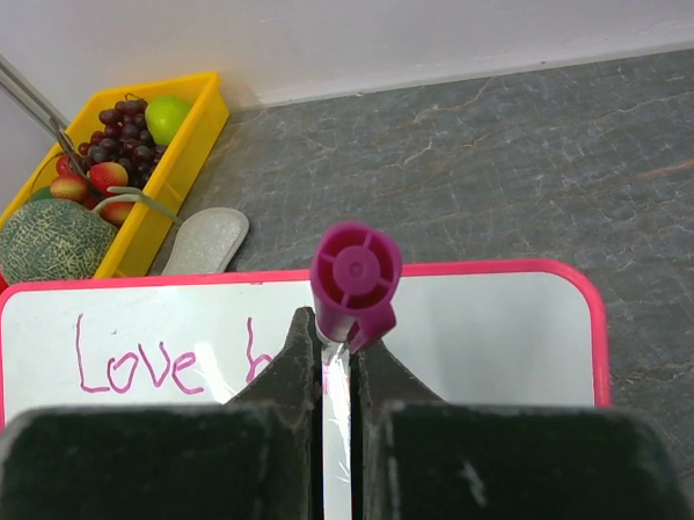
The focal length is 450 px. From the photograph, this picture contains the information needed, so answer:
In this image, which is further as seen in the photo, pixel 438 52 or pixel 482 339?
pixel 438 52

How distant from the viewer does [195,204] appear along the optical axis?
1.868ft

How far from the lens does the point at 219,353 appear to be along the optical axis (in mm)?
236

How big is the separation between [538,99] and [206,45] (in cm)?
43.1

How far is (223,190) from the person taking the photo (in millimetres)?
566

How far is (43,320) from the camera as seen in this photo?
10.76 inches

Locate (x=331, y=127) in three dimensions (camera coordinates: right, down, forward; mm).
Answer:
(-19, -164, 566)

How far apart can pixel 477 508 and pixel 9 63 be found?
0.93 meters

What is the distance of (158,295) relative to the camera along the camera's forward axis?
247 mm

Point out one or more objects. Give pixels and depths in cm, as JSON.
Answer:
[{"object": "magenta marker", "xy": [356, 276], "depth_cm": 6.2}]

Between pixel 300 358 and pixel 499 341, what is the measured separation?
0.375 feet

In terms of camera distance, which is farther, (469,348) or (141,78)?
(141,78)

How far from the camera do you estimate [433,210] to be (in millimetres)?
444

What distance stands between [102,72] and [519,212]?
0.65 m

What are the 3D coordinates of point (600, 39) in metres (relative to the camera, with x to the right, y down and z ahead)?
(0.276, -0.239, 0.492)

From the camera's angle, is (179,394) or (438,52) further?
(438,52)

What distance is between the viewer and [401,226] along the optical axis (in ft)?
1.46

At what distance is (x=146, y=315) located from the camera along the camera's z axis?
25.0 centimetres
